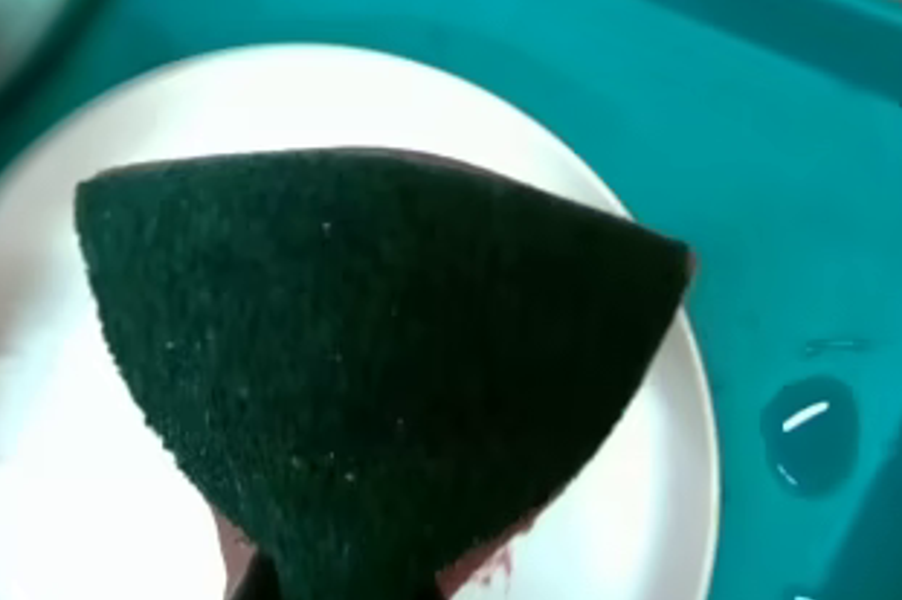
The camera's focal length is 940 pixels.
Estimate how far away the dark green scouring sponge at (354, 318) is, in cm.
8.3
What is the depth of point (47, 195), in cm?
23.5
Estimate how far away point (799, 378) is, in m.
0.20
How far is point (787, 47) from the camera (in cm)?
20.8
